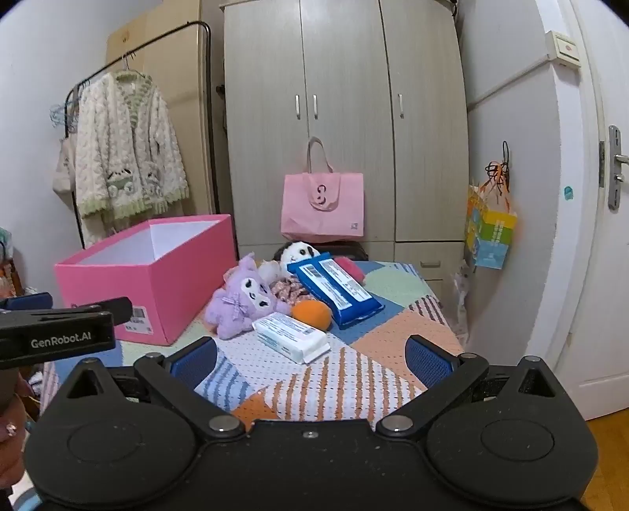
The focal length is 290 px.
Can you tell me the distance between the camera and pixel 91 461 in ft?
0.11

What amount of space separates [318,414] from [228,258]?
380 millimetres

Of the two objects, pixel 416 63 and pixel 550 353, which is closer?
pixel 550 353

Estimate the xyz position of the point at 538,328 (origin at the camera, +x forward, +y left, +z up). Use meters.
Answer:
(0.637, -0.650, -0.155)

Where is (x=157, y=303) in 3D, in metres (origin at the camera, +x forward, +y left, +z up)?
(0.311, 0.180, -0.035)

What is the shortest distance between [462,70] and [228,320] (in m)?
1.44

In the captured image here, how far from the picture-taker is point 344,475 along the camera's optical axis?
42 mm

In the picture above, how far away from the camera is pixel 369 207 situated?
1210mm

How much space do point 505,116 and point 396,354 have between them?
949 millimetres

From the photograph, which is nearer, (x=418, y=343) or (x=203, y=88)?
(x=418, y=343)

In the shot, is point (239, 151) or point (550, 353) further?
point (239, 151)

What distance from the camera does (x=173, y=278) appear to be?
0.35m

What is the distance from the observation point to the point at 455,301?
3.917 feet

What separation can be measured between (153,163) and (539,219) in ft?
4.80

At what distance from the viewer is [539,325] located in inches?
24.88

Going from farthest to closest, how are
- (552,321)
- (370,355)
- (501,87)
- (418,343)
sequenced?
(501,87)
(552,321)
(370,355)
(418,343)

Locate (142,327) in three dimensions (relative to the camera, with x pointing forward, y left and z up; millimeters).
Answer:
(324, 213, -68)

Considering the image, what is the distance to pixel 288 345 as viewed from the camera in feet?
1.02

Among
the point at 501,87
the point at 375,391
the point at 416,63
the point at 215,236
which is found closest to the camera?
the point at 375,391

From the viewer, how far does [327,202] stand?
1.10m

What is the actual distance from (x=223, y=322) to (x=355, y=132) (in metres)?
1.03

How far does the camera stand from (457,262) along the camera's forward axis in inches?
49.96

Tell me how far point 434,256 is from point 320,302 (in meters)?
1.07
